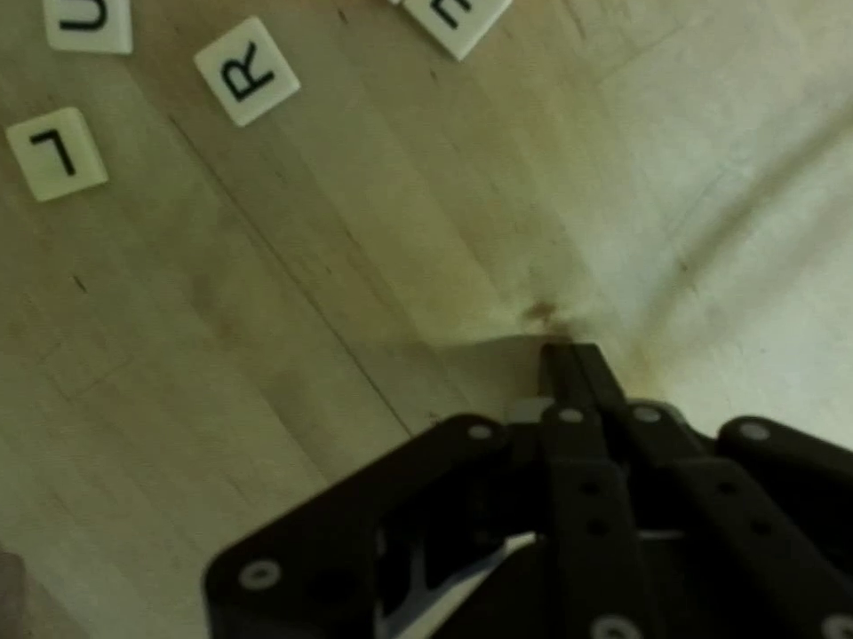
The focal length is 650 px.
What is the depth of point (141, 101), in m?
0.160
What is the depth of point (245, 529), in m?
0.191
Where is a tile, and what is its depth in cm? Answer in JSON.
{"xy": [252, 81], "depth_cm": 15.4}
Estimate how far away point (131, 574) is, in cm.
19.5
